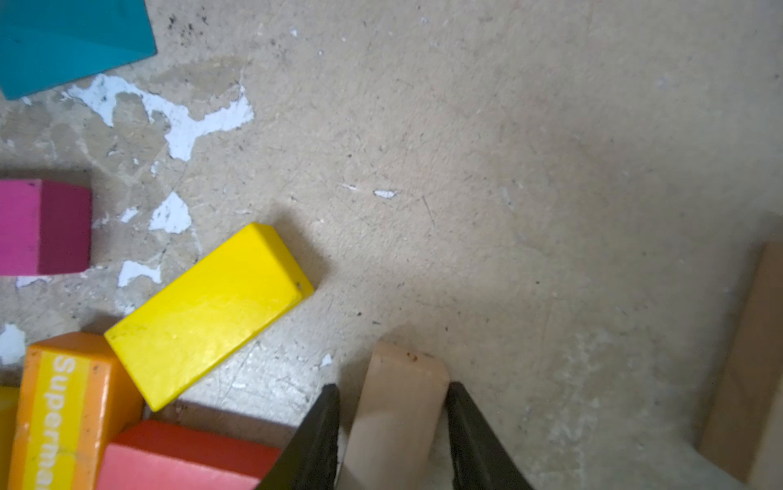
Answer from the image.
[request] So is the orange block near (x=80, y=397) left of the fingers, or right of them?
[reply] left
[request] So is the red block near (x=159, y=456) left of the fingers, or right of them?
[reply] left
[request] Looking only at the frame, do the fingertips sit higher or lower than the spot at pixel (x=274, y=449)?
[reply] higher
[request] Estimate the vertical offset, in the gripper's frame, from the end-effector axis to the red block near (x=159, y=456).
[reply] 0.6 centimetres down
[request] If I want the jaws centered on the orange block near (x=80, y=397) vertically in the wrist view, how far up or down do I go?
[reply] 0.9 centimetres up
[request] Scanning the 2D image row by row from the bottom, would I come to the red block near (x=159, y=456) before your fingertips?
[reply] yes
